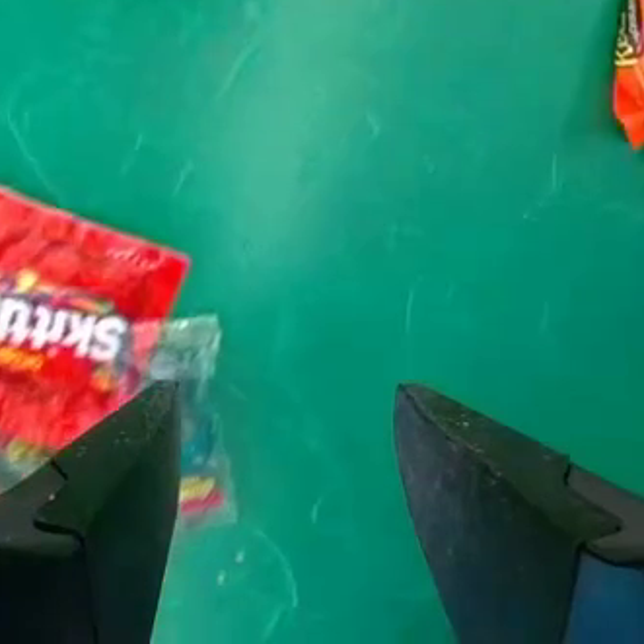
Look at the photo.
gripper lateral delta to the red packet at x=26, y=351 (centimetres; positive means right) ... -8
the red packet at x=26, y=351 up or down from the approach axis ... down
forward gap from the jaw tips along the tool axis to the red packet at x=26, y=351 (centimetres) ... 9
